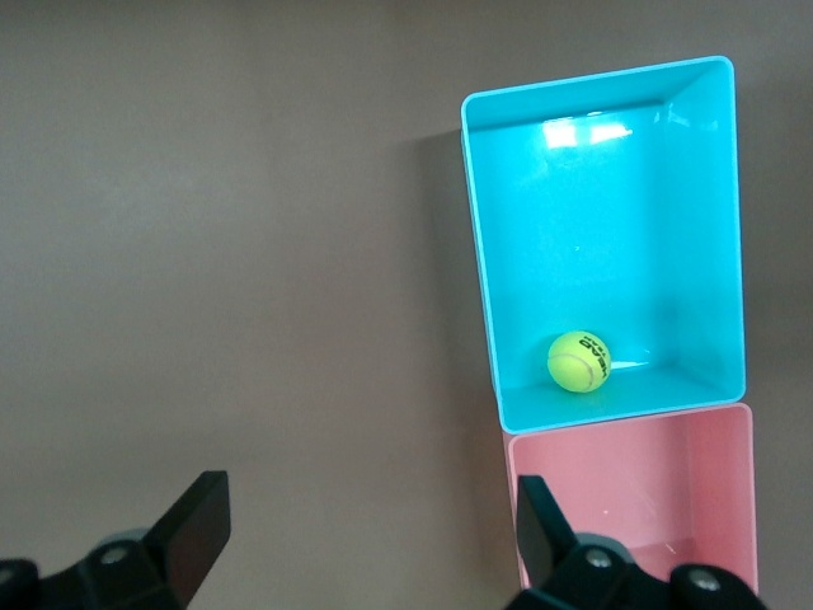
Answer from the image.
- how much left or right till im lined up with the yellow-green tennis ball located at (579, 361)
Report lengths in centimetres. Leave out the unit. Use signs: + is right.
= 19.2
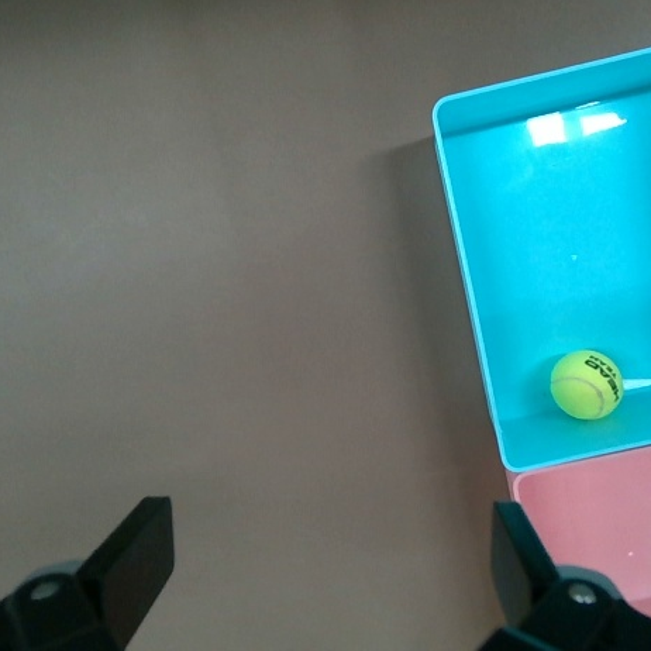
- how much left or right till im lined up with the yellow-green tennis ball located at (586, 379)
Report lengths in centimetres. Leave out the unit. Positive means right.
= 21.2
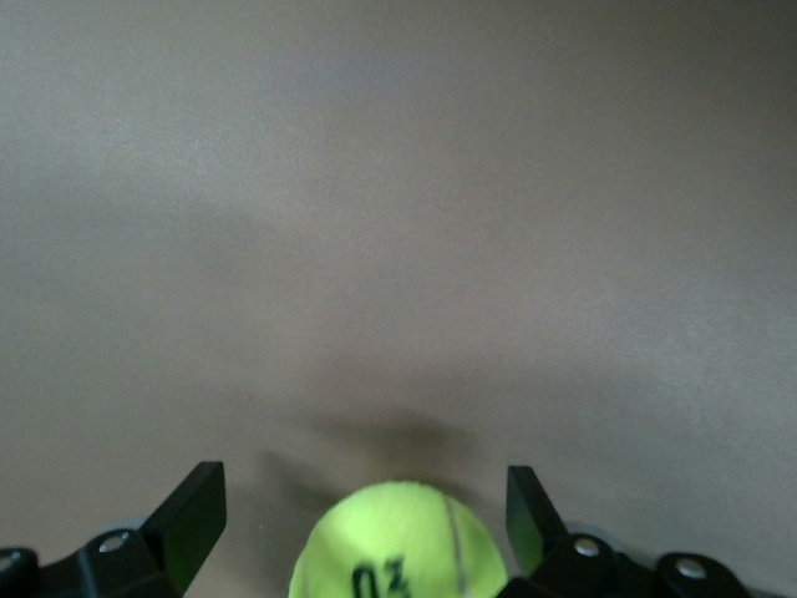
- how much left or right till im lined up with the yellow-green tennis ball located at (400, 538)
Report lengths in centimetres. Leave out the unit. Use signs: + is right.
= 1.0
